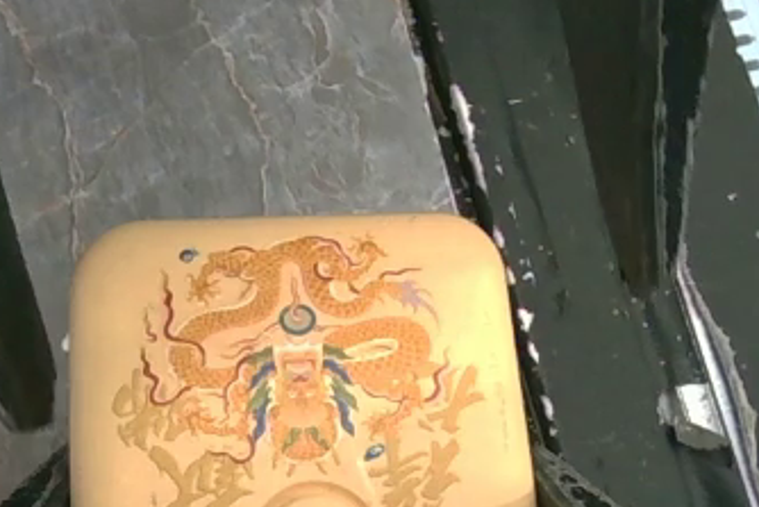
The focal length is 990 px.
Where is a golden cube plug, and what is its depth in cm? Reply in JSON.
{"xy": [303, 449], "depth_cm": 11.7}
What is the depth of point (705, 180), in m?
0.365
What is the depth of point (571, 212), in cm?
36.7
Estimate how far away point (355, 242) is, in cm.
12.6
